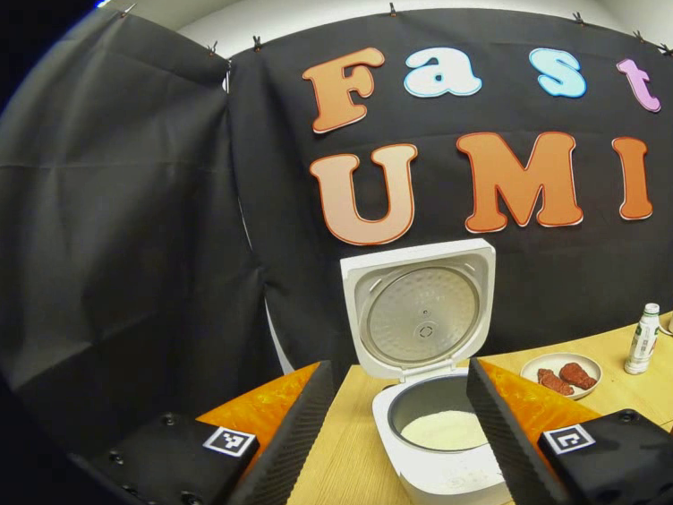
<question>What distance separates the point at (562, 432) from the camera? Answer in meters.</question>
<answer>It's 0.051m away.</answer>
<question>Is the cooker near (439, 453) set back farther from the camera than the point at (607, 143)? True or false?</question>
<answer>False.</answer>
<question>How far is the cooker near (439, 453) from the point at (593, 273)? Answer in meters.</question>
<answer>It's about 0.724m.</answer>
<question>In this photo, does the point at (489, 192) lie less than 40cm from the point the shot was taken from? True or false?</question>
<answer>False.</answer>
